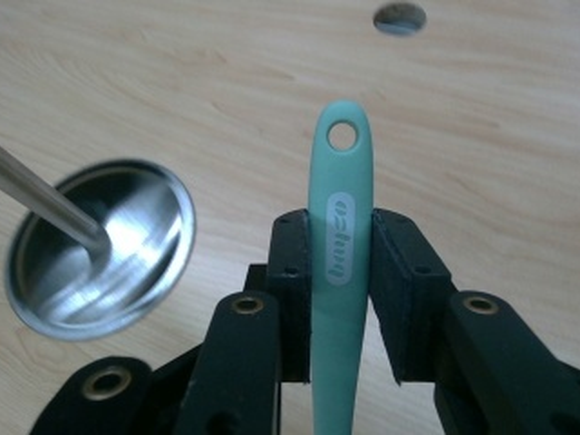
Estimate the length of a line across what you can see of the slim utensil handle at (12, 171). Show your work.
Physical size ≈ 1.8 cm
Endpoints: (0, 188), (20, 163)
Size in the image = √((20 - 0)² + (188 - 163)²) = 32 px
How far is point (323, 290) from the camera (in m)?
0.102
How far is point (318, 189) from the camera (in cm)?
9.7
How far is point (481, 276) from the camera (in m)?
0.252
